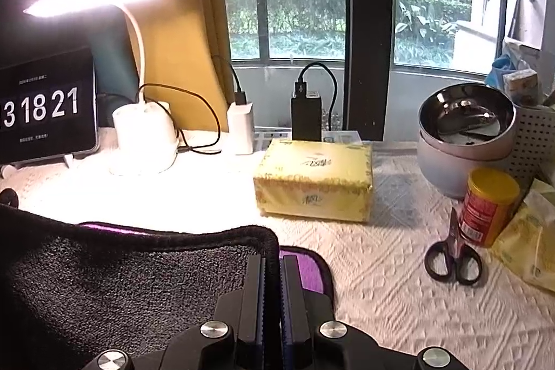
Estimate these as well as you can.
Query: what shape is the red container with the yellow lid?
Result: a cylinder
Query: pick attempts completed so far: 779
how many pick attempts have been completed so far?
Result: 779 pick attempts
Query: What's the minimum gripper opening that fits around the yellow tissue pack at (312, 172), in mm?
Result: 119 millimeters
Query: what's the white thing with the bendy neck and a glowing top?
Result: it's a desk lamp that's switched on.
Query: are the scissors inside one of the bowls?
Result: no, the scissors are lying on the tablecloth.
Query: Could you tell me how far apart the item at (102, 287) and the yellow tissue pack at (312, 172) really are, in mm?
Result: 231 millimeters
